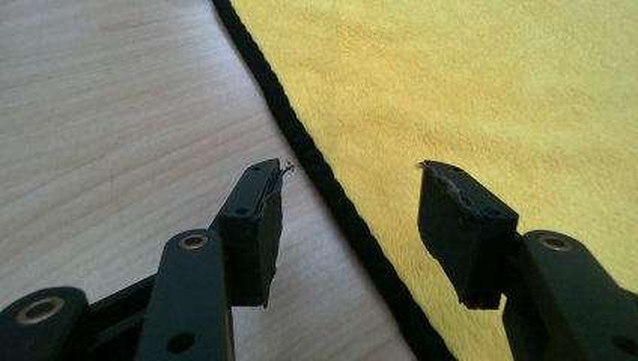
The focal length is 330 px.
Point (528, 142) is it farther from camera than point (378, 253)?
Answer:
yes
What's the camera's distance to point (393, 134)? A rough figure will do. Answer in a sentence.
Answer:
The z-distance from the camera to point (393, 134) is 16 cm.
How far is point (447, 318) away from point (393, 134)? A rough figure will do. Answer in a sentence.
Answer:
The 3D distance between point (447, 318) and point (393, 134) comes to 8 cm.
Camera distance of point (297, 182)? A rough figure will do. Answer in a sentence.
Answer:
Relative to the camera, point (297, 182) sits at a depth of 14 cm.
Point (613, 152) or point (468, 214): which one is nearer the camera? Answer in a sentence.
Answer:
Of point (613, 152) and point (468, 214), the camera is closer to point (468, 214).
Q: distance between point (297, 182) and point (613, 152)? A rough figure will do. Answer in a sentence.
Answer:
Measured in 3D, the distance from point (297, 182) to point (613, 152) is 15 cm.
How far away from the viewer does point (447, 318) sit? A rough figure will do. Answer in a sentence.
Answer:
Along the camera's viewing axis, point (447, 318) is 12 cm out.
